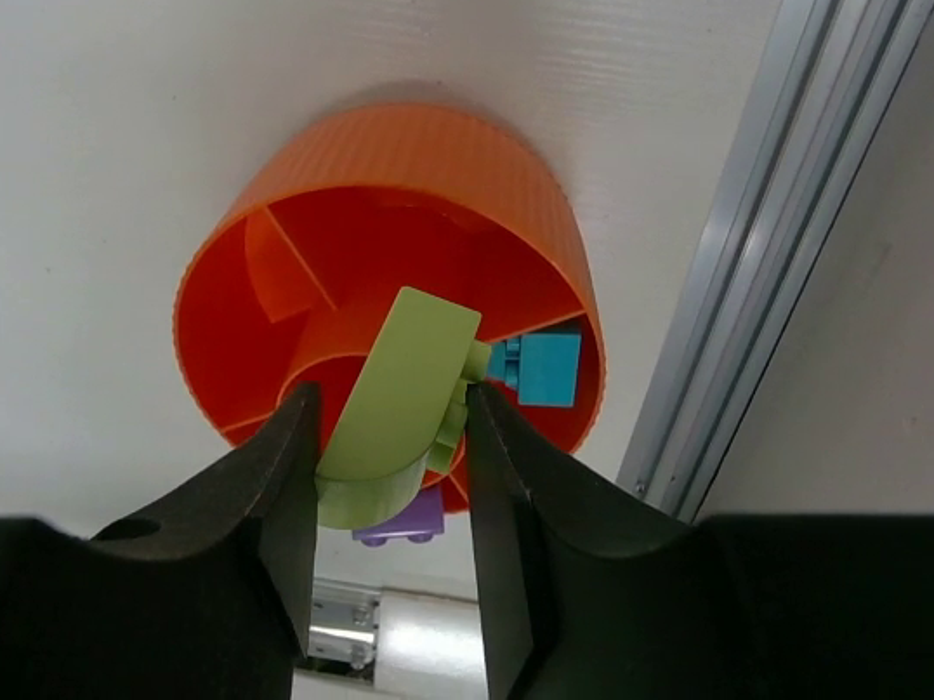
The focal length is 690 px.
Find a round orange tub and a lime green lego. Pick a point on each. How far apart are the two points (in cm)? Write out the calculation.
Round orange tub: pixel (318, 212), depth: about 23.6 cm
Lime green lego: pixel (400, 429), depth: about 13.7 cm
Difference in the image plane: about 6.2 cm
Depth difference = 23.6 - 13.7 = 9.9 cm
Total distance = sqrt(difference in the image plane^2 + depth difference^2) = sqrt(6.2^2 + 9.9^2) = 11.7 cm
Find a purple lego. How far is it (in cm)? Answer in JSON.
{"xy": [419, 521], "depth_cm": 23.2}
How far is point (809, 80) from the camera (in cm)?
27.0
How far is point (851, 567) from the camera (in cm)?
3.2
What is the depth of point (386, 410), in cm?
13.9
